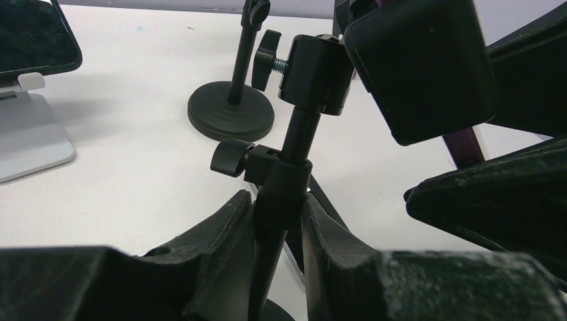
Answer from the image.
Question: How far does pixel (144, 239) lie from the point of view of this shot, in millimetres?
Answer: 247 mm

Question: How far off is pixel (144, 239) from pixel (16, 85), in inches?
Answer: 6.4 in

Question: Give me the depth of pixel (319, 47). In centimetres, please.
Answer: 10.5 cm

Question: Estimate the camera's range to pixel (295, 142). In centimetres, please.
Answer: 12.0 cm

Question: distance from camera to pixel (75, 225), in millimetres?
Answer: 240 mm

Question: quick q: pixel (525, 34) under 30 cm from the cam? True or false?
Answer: True

